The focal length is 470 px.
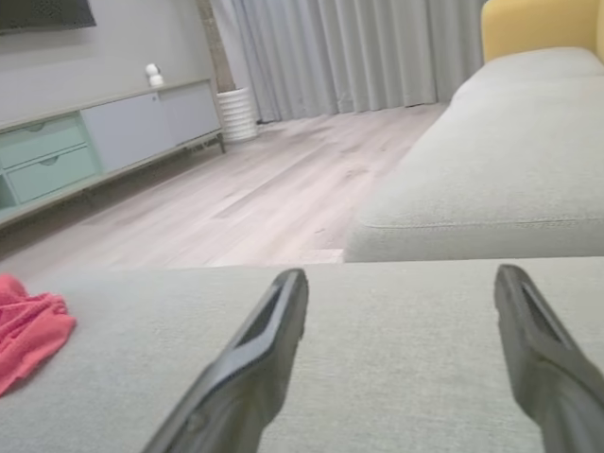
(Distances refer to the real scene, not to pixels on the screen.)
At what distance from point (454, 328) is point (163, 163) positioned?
10.992ft

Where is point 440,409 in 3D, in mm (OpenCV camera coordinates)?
(75, 101, 243)

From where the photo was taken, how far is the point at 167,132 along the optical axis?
2.915 m

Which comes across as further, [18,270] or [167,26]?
[167,26]

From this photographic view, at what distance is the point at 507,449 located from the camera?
0.208 meters

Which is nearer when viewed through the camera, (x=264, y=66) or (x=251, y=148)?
(x=251, y=148)

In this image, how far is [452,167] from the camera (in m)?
0.722

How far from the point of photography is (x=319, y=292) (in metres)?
0.420

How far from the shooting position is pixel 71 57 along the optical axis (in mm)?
2832

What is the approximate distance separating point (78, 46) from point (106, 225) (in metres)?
1.203

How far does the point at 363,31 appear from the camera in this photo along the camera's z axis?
370.6 cm

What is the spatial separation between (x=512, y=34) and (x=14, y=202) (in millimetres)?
2587

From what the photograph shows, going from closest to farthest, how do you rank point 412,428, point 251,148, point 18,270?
point 412,428 → point 18,270 → point 251,148

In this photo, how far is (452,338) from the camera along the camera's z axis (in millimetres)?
300

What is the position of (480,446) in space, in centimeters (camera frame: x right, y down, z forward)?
(8.7, 11.0, 21.5)

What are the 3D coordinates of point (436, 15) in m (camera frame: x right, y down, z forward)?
(1.001, -1.589, 3.431)

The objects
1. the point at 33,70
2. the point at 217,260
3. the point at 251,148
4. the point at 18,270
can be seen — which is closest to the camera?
the point at 217,260

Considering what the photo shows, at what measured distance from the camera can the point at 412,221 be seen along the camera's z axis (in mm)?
637

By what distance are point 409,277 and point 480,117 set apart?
0.729 meters

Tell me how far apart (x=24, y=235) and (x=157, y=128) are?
872 mm

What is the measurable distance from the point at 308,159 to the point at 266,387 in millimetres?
2627

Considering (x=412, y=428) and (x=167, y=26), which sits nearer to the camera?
(x=412, y=428)

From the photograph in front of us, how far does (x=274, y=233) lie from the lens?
1.705 m
